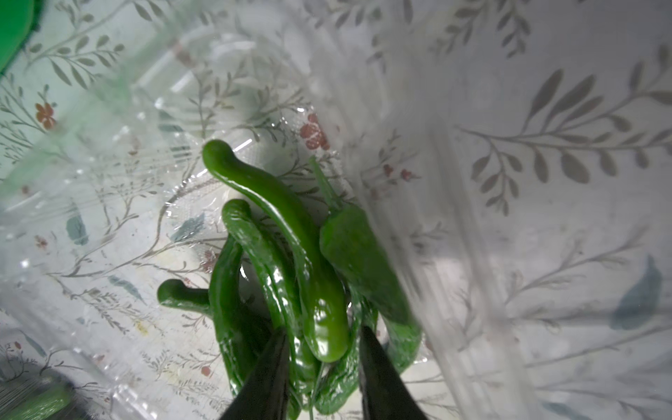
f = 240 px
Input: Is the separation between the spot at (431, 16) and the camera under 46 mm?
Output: no
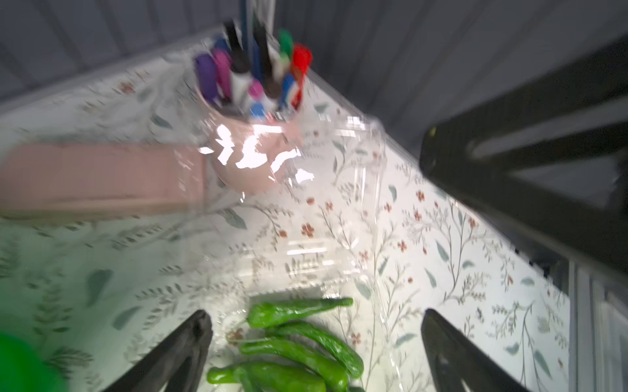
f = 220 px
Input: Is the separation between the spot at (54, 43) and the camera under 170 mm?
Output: no
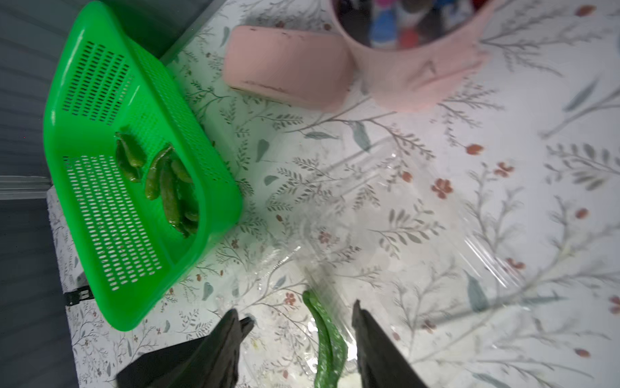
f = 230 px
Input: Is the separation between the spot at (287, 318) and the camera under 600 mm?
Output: yes
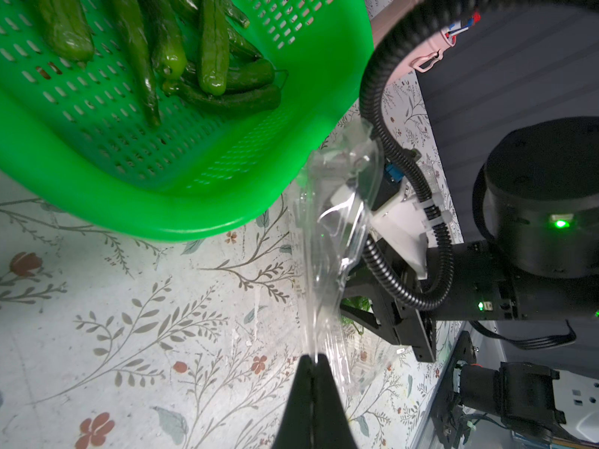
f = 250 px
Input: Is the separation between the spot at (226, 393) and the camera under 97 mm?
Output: no
